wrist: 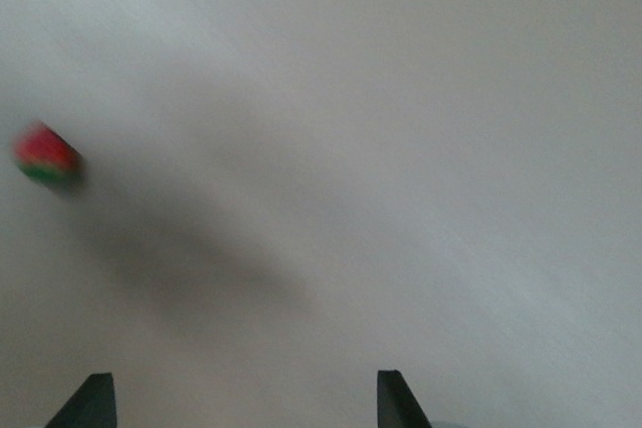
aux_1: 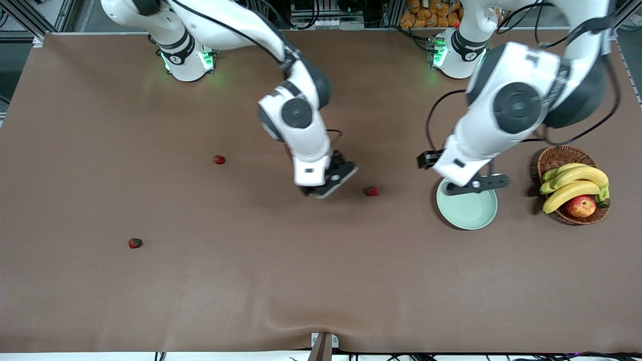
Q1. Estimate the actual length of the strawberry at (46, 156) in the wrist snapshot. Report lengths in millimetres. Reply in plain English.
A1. Tip to tip, the strawberry at (46, 156) in the wrist snapshot measures about 49 mm.

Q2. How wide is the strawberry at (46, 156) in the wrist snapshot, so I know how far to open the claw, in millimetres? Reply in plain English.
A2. The true width of the strawberry at (46, 156) in the wrist snapshot is 33 mm.

